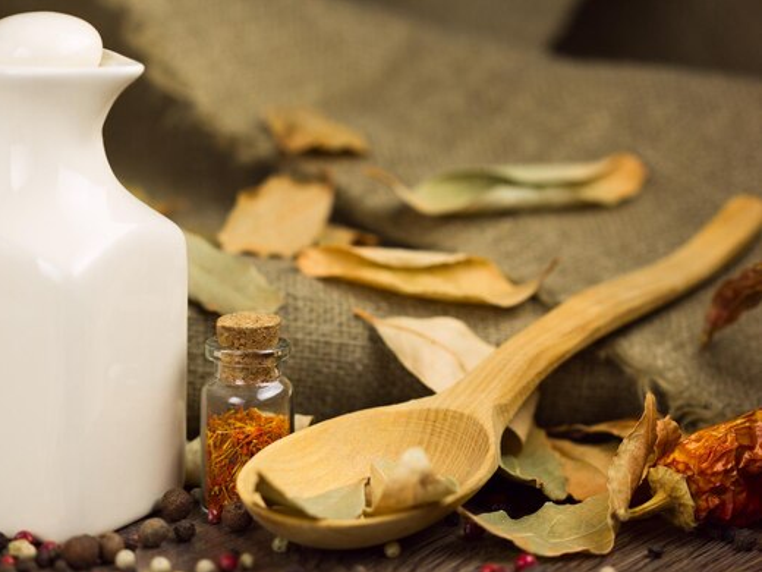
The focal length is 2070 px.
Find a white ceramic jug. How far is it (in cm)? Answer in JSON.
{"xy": [30, 299], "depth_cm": 46.5}
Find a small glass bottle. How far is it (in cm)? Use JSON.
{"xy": [242, 401], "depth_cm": 50.4}
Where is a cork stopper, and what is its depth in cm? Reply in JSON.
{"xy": [248, 330], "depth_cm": 49.3}
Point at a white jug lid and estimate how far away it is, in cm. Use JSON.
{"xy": [40, 41], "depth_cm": 46.8}
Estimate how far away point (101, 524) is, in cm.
48.7
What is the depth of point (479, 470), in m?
0.48
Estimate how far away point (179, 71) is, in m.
0.67
